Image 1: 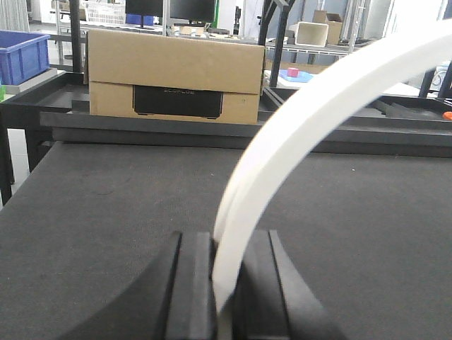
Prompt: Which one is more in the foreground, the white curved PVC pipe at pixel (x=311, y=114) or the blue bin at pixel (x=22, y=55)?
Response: It's the white curved PVC pipe.

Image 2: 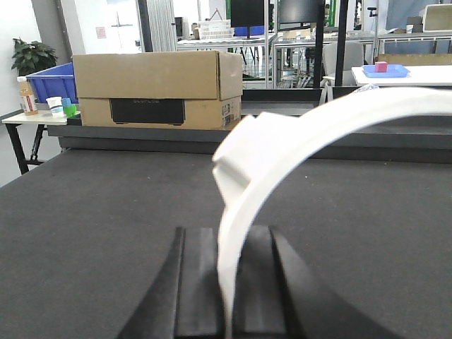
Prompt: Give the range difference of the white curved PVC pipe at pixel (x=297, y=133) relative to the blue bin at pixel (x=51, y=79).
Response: Just about -161.1 cm.

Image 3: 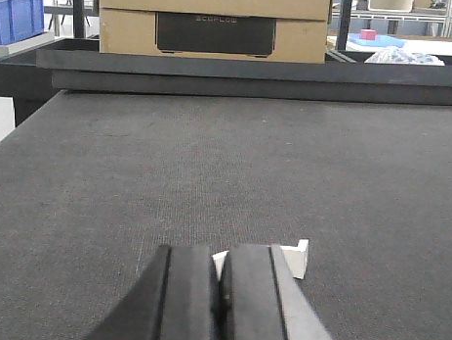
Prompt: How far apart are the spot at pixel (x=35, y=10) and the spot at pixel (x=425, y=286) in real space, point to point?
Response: approx 160.1 cm

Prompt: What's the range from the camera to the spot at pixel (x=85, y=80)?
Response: Depth: 92.3 cm.

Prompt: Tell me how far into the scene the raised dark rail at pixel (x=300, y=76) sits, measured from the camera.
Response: Roughly 94.8 cm.

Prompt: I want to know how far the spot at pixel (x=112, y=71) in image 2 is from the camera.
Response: About 101.8 cm from the camera.

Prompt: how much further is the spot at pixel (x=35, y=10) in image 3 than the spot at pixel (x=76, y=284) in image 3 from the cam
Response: Depth difference is 124.4 cm.

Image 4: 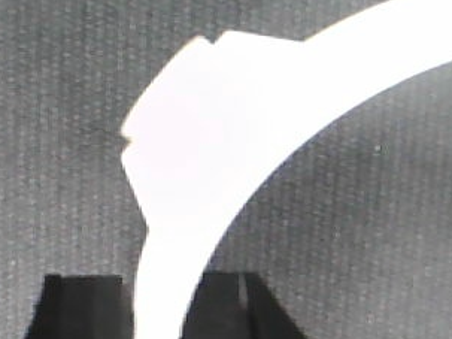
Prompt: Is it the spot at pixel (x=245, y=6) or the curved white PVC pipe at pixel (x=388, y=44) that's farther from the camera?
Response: Probably the spot at pixel (x=245, y=6).

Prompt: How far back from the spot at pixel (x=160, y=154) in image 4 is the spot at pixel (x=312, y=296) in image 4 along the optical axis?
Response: I'd say 5.5 cm.

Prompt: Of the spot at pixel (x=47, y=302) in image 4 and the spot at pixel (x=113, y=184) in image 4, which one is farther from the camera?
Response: The spot at pixel (x=113, y=184) in image 4 is deeper.

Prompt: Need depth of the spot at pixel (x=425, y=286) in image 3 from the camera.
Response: It's 40.9 cm away.

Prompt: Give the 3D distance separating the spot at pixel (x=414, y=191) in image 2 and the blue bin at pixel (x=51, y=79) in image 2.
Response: Straight line: 162.7 cm.

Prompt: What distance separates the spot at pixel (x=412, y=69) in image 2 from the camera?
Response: I'd estimate 205.0 cm.

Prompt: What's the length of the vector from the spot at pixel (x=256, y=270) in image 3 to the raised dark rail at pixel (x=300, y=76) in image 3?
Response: I get 88.2 cm.

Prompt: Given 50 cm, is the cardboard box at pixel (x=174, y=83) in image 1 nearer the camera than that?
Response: No

